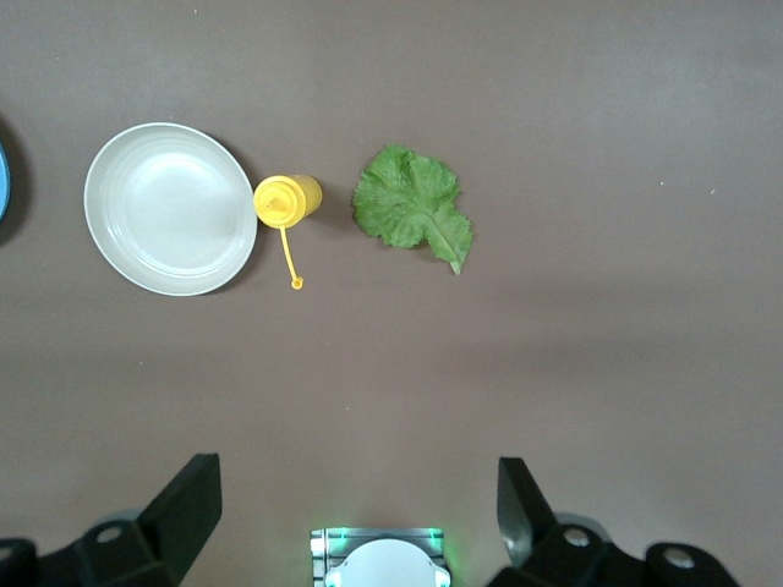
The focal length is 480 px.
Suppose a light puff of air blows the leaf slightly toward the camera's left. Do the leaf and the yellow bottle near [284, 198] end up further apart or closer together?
Closer together.

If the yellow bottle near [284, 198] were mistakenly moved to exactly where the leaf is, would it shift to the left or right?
Right.

